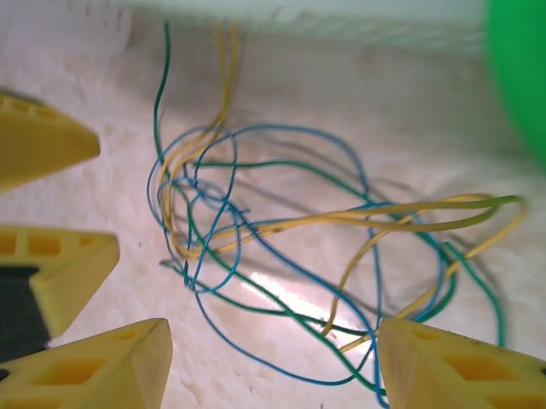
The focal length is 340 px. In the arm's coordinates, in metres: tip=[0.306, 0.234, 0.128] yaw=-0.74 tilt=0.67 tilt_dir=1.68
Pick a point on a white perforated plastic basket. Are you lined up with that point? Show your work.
White perforated plastic basket: at (442, 25)
Spot straight below the gripper: (377, 264)
Error right in the image ≈ 0.034 m
Error up in the image ≈ 0.118 m
Image right, in the arm's axes = (cos(yaw), sin(yaw)) = (cos(-0.74), sin(-0.74)) = (0.738, -0.674)
Image up, in the arm's axes = (-sin(yaw), cos(yaw)) = (0.674, 0.738)
Move = error right * image right + error up * image up = 0.034 * (0.738, -0.674) + 0.118 * (0.674, 0.738) = (0.105, 0.064) m
Target = tip + move = (0.306, 0.234) + (0.105, 0.064) = (0.411, 0.298) m
Distance to move = sqrt(0.105^2 + 0.064^2) = 0.123 m
Lined up (within 0.02 m)? 0.123 >= 0.02, so no
